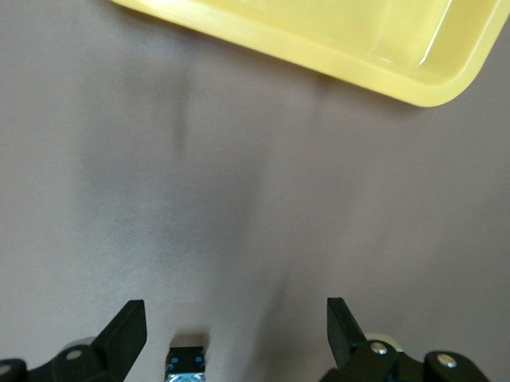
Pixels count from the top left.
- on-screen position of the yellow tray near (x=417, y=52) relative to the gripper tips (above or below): Above.
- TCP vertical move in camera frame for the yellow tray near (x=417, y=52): Up.
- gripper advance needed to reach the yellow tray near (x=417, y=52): 7.9 cm.
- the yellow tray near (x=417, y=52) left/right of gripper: Right.
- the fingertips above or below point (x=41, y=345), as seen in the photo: Above.
